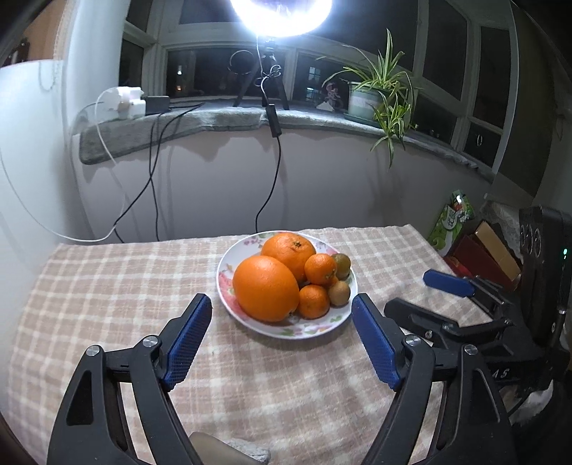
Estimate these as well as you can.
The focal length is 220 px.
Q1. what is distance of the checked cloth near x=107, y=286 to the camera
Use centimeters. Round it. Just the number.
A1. 24

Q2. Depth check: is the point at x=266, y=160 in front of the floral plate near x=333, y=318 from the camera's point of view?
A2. Nope

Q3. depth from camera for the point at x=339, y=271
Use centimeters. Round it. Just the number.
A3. 27

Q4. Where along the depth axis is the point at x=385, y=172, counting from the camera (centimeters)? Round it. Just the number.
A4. 55

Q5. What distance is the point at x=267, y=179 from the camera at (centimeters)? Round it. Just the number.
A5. 49

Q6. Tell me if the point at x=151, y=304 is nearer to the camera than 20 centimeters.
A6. Nope

